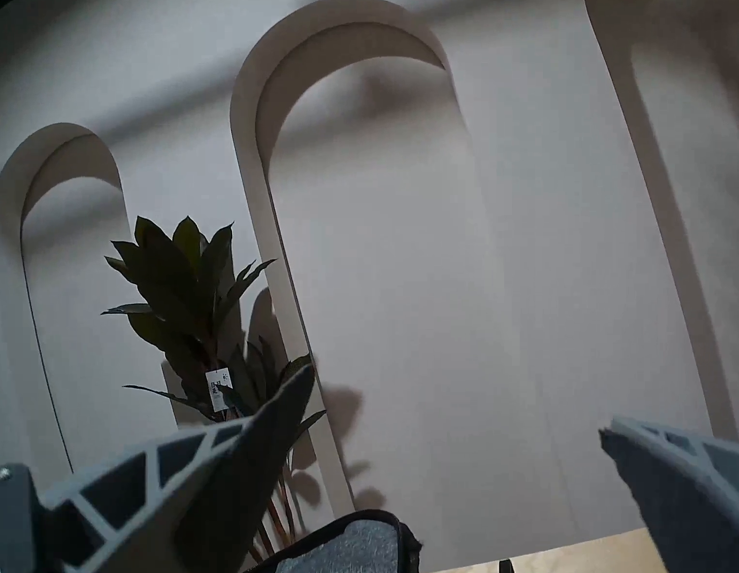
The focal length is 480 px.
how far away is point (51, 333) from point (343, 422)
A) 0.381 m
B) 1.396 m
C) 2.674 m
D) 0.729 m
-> B
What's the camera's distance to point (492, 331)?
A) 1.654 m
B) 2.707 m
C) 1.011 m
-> A
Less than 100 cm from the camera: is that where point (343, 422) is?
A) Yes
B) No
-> B
